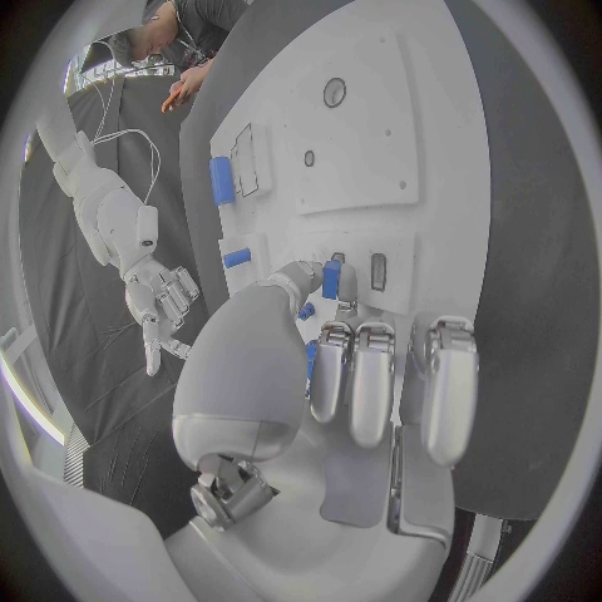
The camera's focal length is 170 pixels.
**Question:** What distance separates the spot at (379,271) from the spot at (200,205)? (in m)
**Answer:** 0.491

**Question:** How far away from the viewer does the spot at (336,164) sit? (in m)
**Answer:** 0.120

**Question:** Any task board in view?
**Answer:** Yes.

